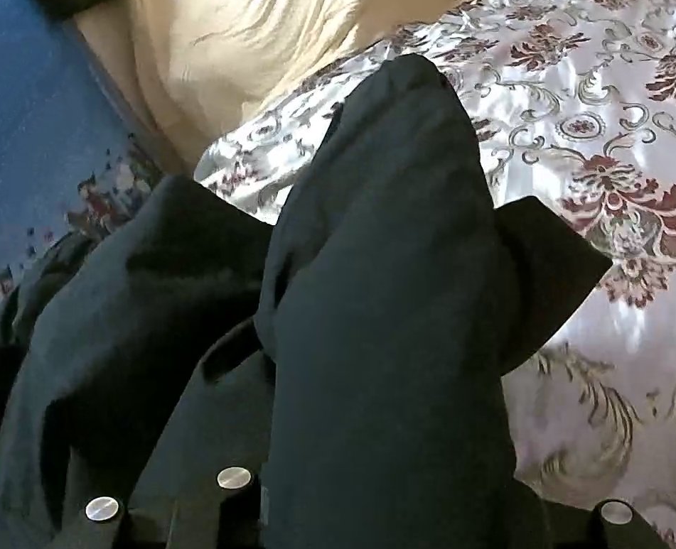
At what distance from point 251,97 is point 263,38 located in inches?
7.44

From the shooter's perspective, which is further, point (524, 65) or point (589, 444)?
point (524, 65)

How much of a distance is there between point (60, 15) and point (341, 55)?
96.5cm

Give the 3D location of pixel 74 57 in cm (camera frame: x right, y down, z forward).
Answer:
(-86.7, -71.1, 111.3)

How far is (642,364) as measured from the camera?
0.776 ft

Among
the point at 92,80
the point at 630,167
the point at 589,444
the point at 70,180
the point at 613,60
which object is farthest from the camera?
the point at 92,80

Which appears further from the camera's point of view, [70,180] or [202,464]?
[70,180]

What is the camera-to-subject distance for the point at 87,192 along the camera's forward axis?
107.7 centimetres

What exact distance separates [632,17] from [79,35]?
1595mm

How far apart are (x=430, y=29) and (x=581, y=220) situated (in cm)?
97.7

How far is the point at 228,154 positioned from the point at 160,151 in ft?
2.68

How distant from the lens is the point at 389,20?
3.734ft

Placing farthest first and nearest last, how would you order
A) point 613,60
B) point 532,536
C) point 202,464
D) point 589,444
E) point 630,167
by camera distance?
point 613,60 → point 630,167 → point 589,444 → point 202,464 → point 532,536

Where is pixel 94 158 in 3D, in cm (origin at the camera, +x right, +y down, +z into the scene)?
(-71.6, -34.2, 111.4)

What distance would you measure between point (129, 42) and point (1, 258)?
0.93 metres

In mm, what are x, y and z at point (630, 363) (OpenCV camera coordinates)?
(197, 59, 244)

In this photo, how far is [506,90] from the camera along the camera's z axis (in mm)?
580

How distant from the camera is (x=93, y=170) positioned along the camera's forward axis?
3.621 feet

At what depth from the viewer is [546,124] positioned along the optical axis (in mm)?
480

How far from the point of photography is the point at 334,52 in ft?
3.57

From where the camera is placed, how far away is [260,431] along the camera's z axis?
13.3 cm

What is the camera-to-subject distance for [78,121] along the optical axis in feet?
3.54

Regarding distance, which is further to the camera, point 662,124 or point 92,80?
point 92,80
